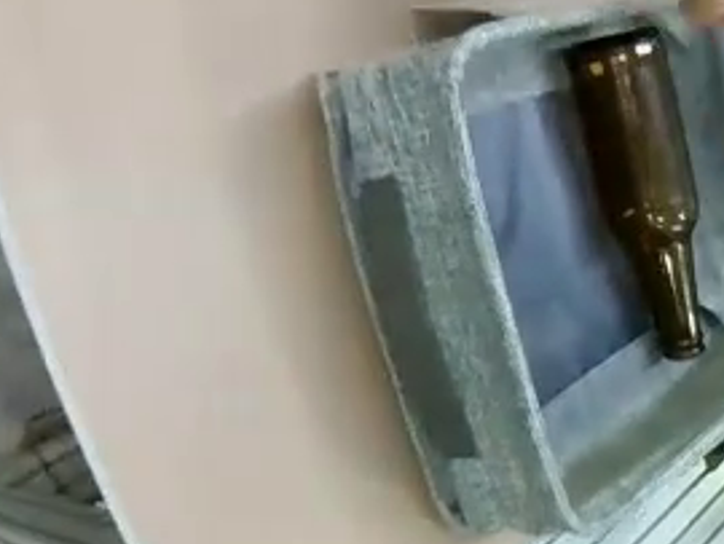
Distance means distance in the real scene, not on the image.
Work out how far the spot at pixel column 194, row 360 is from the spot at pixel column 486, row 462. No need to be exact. Approximately 13 centimeters.
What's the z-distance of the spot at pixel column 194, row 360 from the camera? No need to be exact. Close to 39 centimeters.
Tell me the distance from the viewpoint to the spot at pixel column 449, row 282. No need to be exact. I'd estimate 39 centimeters.
